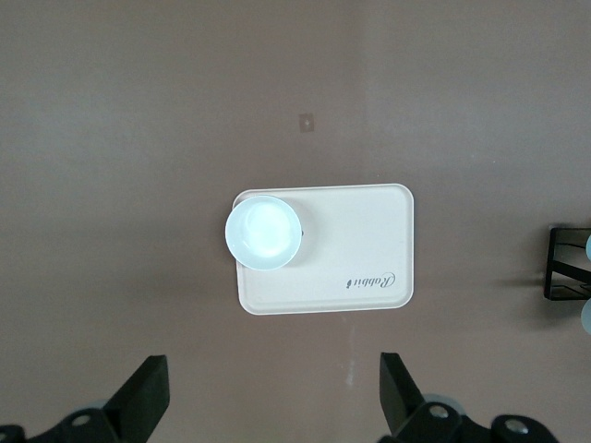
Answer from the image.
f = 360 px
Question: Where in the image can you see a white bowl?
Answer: (264, 232)

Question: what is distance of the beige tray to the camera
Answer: 61.8 centimetres

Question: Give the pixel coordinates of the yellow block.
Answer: not in the image

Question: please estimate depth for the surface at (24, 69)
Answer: 56.7 centimetres

